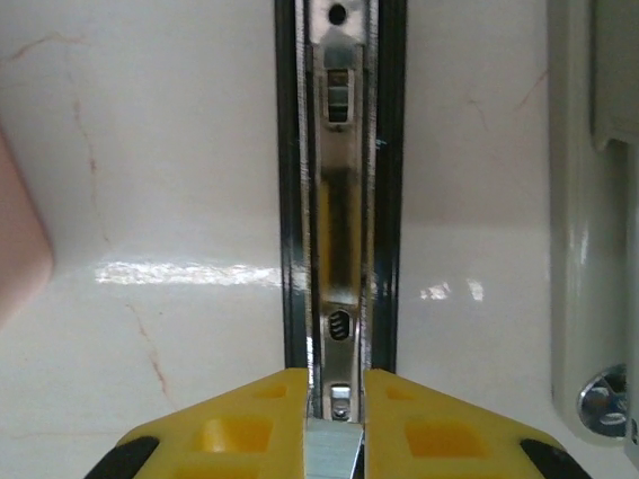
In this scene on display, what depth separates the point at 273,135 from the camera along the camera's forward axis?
123 millimetres

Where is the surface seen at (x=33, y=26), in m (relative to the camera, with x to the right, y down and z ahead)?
(-0.076, -0.057, 0.118)

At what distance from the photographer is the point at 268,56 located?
11.5cm

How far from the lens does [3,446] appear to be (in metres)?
0.179

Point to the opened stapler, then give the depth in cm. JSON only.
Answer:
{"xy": [337, 187], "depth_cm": 9.9}

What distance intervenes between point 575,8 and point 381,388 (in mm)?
95

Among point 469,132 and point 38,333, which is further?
point 38,333

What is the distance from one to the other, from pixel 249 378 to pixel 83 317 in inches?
2.36

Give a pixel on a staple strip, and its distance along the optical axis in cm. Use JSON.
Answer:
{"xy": [337, 458], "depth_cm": 11.9}

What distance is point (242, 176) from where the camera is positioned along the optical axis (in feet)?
0.420

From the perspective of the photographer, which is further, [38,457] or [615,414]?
[38,457]

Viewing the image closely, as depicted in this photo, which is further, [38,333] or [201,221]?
[38,333]

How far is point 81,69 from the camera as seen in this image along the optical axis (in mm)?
121

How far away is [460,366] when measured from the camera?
0.477ft

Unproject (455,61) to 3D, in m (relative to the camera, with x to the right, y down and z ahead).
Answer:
(0.035, -0.046, 0.111)

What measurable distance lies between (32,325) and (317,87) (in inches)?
5.23

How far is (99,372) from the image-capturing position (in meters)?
0.160

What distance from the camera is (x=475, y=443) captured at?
0.066m

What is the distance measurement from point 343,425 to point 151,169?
9.0 centimetres
